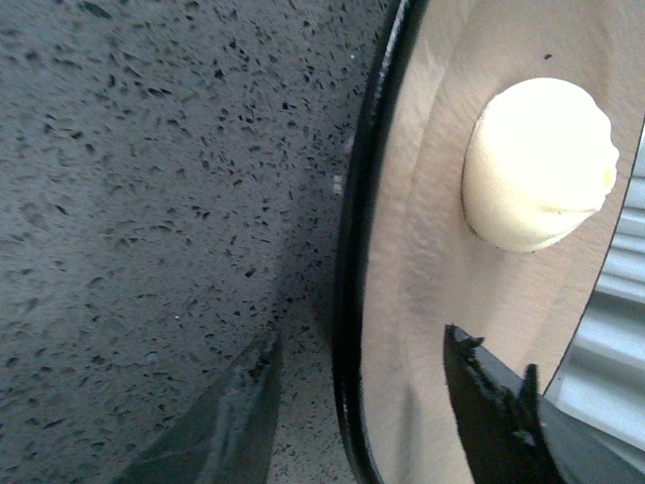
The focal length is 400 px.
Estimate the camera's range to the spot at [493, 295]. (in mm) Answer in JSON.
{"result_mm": 185}
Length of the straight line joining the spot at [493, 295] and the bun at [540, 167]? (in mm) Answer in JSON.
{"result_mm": 84}
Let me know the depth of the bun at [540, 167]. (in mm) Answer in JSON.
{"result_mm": 116}
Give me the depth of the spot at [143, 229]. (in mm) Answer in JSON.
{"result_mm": 86}
